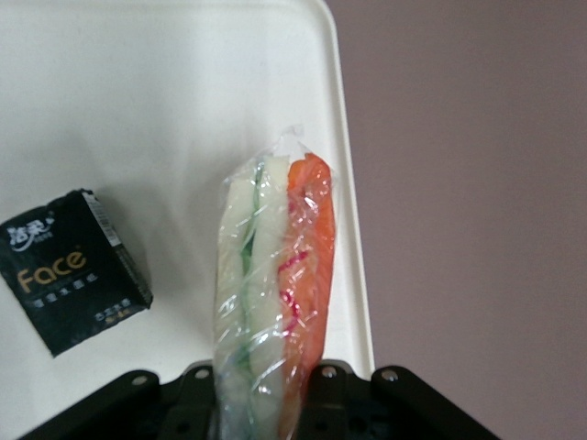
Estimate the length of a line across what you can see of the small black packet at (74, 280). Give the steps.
True size ≈ 7.0 cm
Opposite edges: (34, 208), (102, 330)
Apparent size = √((102 − 34)² + (330 − 208)²) = 140 px
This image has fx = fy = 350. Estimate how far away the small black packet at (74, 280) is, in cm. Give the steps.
Distance = focal length × true size / apparent size = 350 × 7.0 / 140 = 17.5 cm
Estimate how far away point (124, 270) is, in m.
0.18
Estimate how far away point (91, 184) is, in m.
0.20
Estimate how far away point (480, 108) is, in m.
0.27
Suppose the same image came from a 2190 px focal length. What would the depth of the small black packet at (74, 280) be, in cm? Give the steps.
Distance = focal length × true size / apparent size = 2190 × 7.0 / 140 = 109.5 cm
